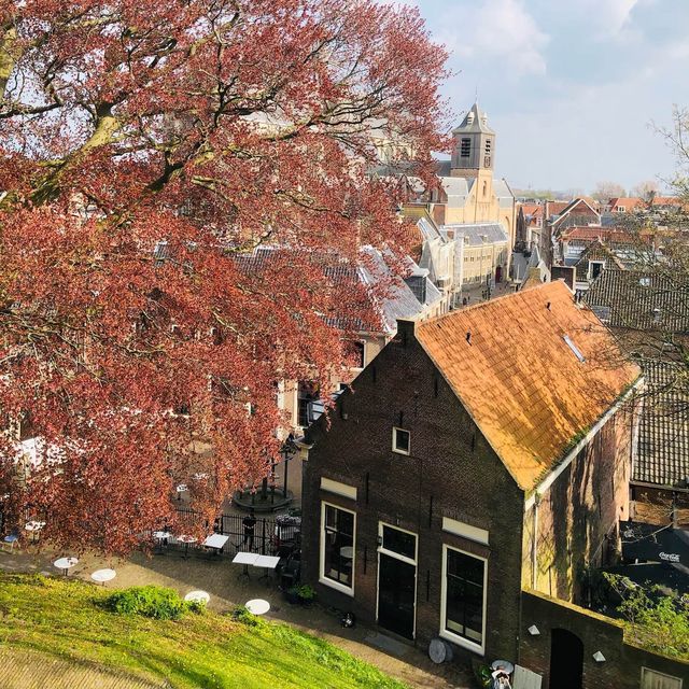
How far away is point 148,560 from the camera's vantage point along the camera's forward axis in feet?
60.6

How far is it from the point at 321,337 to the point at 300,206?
3351 mm

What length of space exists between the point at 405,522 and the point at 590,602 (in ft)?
18.3

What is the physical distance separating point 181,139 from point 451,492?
8.57 metres

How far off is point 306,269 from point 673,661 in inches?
384

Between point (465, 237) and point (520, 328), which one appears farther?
point (465, 237)

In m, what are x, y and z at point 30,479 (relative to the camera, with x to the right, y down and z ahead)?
(-4.58, 1.97, 10.09)

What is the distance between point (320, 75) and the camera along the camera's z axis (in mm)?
12805

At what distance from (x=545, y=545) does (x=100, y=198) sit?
428 inches

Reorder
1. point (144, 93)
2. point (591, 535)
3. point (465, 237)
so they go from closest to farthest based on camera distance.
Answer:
point (144, 93)
point (591, 535)
point (465, 237)

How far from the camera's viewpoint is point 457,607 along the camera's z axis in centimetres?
1420

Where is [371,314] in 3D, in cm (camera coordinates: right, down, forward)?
(62, -67, 1556)

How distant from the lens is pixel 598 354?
15.8 metres

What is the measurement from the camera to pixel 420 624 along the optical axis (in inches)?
577

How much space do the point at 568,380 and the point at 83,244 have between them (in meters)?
13.4

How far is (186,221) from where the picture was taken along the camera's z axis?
13344 mm

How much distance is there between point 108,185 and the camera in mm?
11906

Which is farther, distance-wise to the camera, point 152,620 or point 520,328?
point 520,328

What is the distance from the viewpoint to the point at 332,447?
15.9 metres

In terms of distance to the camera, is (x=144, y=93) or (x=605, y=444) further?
(x=605, y=444)

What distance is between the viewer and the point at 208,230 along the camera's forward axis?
44.7 feet

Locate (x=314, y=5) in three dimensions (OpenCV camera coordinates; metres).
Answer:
(-0.54, -6.19, 12.62)

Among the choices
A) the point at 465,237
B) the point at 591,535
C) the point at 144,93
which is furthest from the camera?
the point at 465,237
